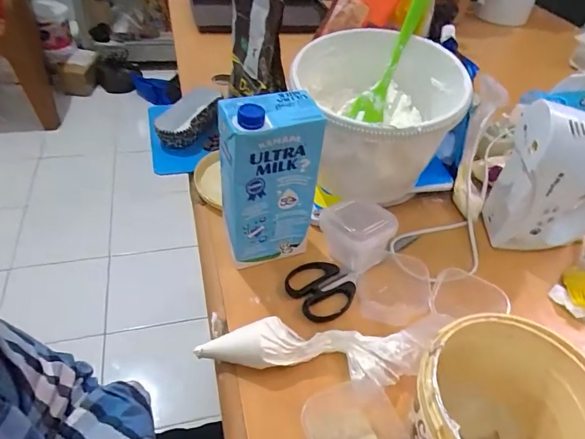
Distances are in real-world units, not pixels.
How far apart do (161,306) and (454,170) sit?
4.069 ft

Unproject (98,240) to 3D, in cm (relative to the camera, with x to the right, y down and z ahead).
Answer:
(-95.5, 10.3, 205.0)

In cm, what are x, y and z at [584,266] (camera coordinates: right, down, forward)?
(37.4, 6.1, 53.5)

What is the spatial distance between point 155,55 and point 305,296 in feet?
6.947

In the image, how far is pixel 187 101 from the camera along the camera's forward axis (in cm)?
73.1

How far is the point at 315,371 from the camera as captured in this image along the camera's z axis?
1.383 feet

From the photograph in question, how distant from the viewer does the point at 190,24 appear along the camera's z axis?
108.9cm

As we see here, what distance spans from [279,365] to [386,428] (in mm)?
116

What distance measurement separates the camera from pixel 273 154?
0.399 m

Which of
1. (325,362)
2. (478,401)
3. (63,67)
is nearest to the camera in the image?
(478,401)

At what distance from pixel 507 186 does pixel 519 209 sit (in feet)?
0.130

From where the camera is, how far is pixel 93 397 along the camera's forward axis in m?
0.354

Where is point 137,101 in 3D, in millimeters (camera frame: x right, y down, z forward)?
(-760, -581, 2045)

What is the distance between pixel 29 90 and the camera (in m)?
1.957

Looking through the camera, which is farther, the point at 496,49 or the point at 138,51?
the point at 138,51

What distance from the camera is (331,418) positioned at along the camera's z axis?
383 mm

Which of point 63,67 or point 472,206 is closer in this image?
point 472,206

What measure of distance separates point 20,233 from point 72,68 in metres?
0.814

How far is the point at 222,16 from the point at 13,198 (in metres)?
1.459

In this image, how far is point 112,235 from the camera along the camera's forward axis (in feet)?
6.733

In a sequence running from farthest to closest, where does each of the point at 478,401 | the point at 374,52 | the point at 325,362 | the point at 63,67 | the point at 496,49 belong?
the point at 63,67 > the point at 496,49 > the point at 374,52 > the point at 325,362 > the point at 478,401

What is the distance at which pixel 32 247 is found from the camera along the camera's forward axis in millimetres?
1994

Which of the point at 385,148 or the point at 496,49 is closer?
the point at 385,148
